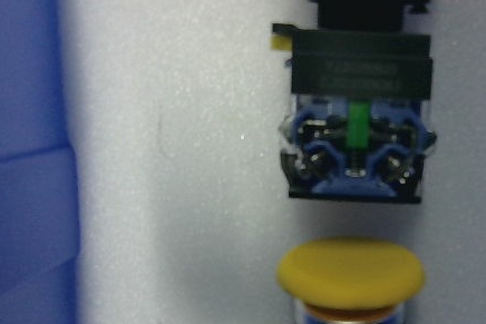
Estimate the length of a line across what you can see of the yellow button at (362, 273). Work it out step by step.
True size ≈ 3.7 cm
Endpoints: (278, 273), (424, 273)
Size in pixels = 424 - 278 = 146 px
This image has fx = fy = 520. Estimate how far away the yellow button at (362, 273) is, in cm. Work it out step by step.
Distance from the camera = focal length × true size / size in pixels = 520 × 3.7 / 146 = 13.2 cm
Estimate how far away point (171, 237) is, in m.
0.156
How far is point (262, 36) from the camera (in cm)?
14.6
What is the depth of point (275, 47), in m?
0.122
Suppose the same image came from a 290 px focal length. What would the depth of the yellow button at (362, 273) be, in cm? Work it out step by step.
Distance from the camera = focal length × true size / size in pixels = 290 × 3.7 / 146 = 7.3 cm
